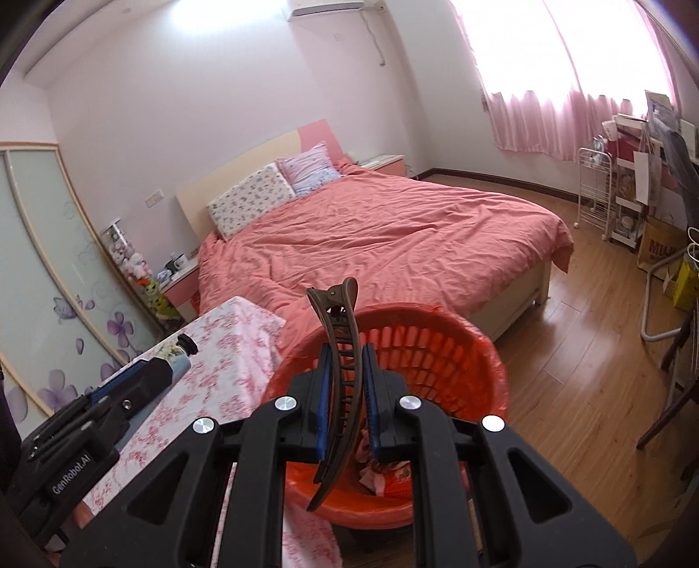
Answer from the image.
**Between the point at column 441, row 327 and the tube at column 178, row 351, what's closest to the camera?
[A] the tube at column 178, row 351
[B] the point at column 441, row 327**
[A] the tube at column 178, row 351

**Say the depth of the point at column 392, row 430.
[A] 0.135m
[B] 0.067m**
[B] 0.067m

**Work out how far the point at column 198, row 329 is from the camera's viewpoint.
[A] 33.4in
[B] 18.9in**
[B] 18.9in

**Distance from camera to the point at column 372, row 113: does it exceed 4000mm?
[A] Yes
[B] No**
[B] No

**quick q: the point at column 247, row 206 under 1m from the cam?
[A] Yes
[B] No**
[B] No

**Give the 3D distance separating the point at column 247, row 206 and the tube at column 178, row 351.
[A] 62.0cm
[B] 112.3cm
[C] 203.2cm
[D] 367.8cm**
[C] 203.2cm

